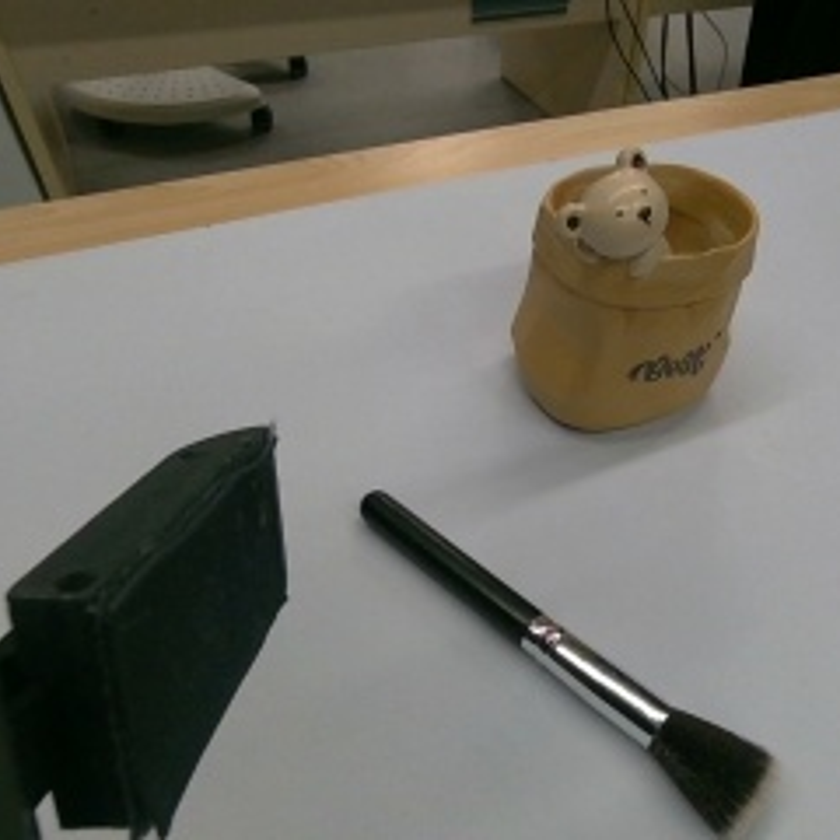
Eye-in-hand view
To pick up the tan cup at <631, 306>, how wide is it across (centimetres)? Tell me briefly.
I'd say 7.5 cm.
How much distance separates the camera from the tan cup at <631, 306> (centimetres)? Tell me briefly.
The tan cup at <631, 306> sits about 25.3 cm away.
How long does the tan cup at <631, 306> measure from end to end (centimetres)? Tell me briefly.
Around 10.7 cm, longest side.
